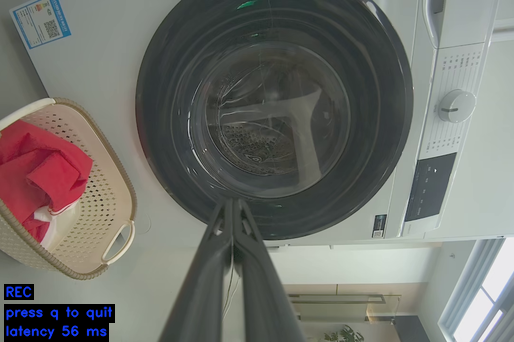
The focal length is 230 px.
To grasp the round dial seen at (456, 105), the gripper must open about 5 centimetres.
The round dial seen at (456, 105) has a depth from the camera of 35 centimetres.
